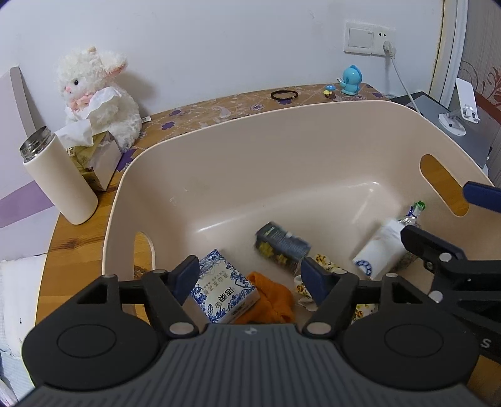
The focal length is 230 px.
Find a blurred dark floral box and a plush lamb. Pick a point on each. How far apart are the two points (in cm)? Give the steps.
Blurred dark floral box: at (281, 247), depth ≈ 21.2 cm
Plush lamb: at (100, 93), depth ≈ 31.7 cm
Offset in the image plane ≈ 37.9 cm
Depth offset = 31.7 − 21.2 = 10.5 cm
Distance = √(offset in the image plane² + depth offset²) = √(37.9² + 10.5²) = 39.3 cm
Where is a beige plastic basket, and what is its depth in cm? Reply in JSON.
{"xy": [281, 150], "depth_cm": 22.5}
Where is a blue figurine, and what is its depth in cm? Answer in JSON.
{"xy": [351, 79], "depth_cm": 43.7}
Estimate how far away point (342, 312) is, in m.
0.07
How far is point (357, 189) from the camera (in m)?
0.27
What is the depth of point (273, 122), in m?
0.20
